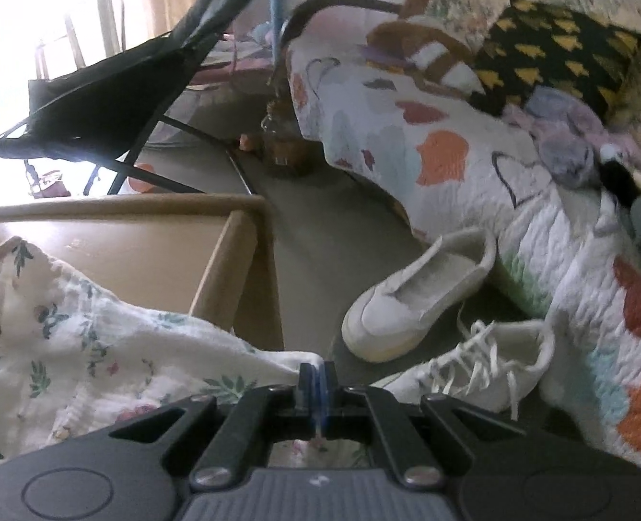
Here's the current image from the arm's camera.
### Which one is deeper in the image, the point at (126, 370) or the point at (431, 372)?
the point at (431, 372)

### How far back from the lens is the point at (296, 422)?
3.4 inches

### Guess how far the point at (414, 17) is from the lens.
31.6 inches

### Estimate the distance between the camera and the point at (161, 370).
6.0 inches

### From this vantage point, how far off is the point at (138, 309)?
6.9 inches

### In this picture, how far from the camera is the point at (484, 280)?
16.4 inches

